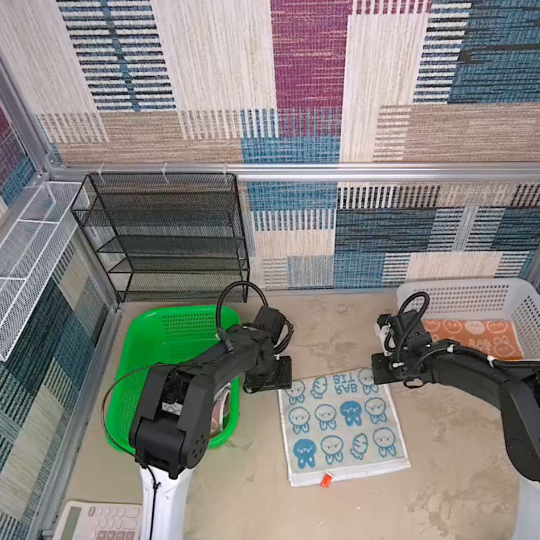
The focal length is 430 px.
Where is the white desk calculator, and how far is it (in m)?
(89, 536), 0.809 m
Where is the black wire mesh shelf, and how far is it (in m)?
(163, 236), 1.116 m
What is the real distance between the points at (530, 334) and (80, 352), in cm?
112.7
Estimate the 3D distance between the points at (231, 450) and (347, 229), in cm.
61.5
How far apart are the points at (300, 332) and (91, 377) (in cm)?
55.2
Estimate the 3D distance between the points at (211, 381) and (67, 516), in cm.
48.4
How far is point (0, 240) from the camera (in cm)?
78.0
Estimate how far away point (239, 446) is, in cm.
94.1
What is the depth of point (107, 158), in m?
0.947
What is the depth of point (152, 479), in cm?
58.8
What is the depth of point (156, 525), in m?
0.608
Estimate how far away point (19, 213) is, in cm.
84.1
